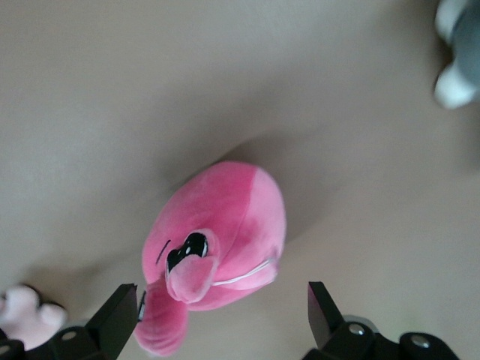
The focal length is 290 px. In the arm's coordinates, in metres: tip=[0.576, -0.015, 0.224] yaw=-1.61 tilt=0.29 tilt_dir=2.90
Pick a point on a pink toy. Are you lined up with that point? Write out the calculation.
Pink toy: at (218, 233)
Where the gripper would land: (236, 192)
Offset right in the picture ≈ -0.012 m
Offset up in the picture ≈ -0.018 m
Picture right, in the arm's axes = (cos(yaw), sin(yaw)) = (cos(-1.61), sin(-1.61)) = (-0.039, -0.999)
Picture up, in the arm's axes = (-sin(yaw), cos(yaw)) = (0.999, -0.039)
Move = offset right * picture right + offset up * picture up = -0.012 * (-0.039, -0.999) + (-0.018) * (0.999, -0.039) = (-0.018, 0.013) m
New position = tip + move = (0.576, -0.015) + (-0.018, 0.013) = (0.558, -0.002) m
Distance to move = sqrt((-0.018)^2 + 0.013^2) = 0.022 m
Lined up (within 0.02 m)? 0.022 >= 0.02, so no
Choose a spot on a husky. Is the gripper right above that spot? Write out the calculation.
Husky: at (459, 52)
Where the gripper would land: (236, 192)
Offset right in the picture ≈ 0.212 m
Offset up in the picture ≈ 0.123 m
Picture right, in the arm's axes = (cos(yaw), sin(yaw)) = (cos(-1.61), sin(-1.61)) = (-0.039, -0.999)
Picture up, in the arm's axes = (-sin(yaw), cos(yaw)) = (0.999, -0.039)
Move = offset right * picture right + offset up * picture up = 0.212 * (-0.039, -0.999) + 0.123 * (0.999, -0.039) = (0.115, -0.217) m
New position = tip + move = (0.576, -0.015) + (0.115, -0.217) = (0.691, -0.232) m
Distance to move = sqrt(0.115^2 + (-0.217)^2) = 0.246 m
Lined up (within 0.02 m)? 0.246 >= 0.02, so no
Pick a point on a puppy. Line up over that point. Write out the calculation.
Puppy: at (26, 316)
Where the gripper would land: (236, 192)
Offset right in the picture ≈ -0.326 m
Offset up in the picture ≈ -0.238 m
Picture right, in the arm's axes = (cos(yaw), sin(yaw)) = (cos(-1.61), sin(-1.61)) = (-0.039, -0.999)
Picture up, in the arm's axes = (-sin(yaw), cos(yaw)) = (0.999, -0.039)
Move = offset right * picture right + offset up * picture up = -0.326 * (-0.039, -0.999) + (-0.238) * (0.999, -0.039) = (-0.225, 0.335) m
New position = tip + move = (0.576, -0.015) + (-0.225, 0.335) = (0.351, 0.320) m
Distance to move = sqrt((-0.225)^2 + 0.335^2) = 0.404 m
Lined up before the move (within 0.02 m)? 0.404 >= 0.02, so no
